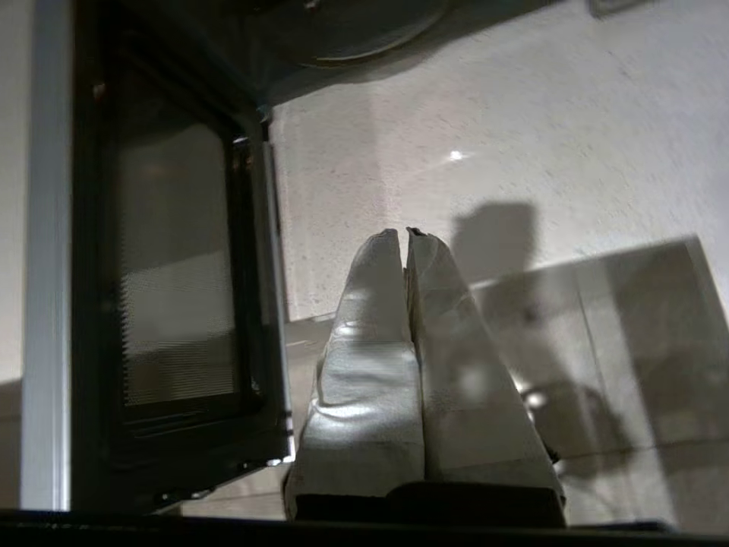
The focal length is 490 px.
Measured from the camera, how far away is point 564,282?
1.486 ft

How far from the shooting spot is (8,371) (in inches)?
25.20

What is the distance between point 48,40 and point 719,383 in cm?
56.2

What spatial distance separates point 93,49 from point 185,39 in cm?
9.8

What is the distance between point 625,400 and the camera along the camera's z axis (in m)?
0.437

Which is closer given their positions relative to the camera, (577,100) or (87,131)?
(87,131)

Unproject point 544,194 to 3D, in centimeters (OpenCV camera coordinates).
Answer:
(16.9, -7.5, 46.3)

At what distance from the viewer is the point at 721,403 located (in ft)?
1.359

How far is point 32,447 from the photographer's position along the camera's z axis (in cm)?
25.0

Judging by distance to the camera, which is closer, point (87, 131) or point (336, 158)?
point (87, 131)

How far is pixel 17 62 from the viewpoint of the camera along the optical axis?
725 mm

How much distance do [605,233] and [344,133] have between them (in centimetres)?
28.1

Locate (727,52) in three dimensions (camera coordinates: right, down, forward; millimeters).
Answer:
(319, -195, 433)

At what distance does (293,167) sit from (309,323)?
174 mm

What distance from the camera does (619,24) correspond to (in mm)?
463

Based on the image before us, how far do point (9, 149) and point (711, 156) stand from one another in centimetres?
87.2

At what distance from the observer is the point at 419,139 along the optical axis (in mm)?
507

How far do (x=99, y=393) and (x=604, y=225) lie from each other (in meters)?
0.420

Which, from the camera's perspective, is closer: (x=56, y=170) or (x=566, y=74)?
(x=56, y=170)

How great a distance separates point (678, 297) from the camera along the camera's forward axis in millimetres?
428

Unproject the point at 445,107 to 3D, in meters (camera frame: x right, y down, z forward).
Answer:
(0.082, -0.170, 0.503)
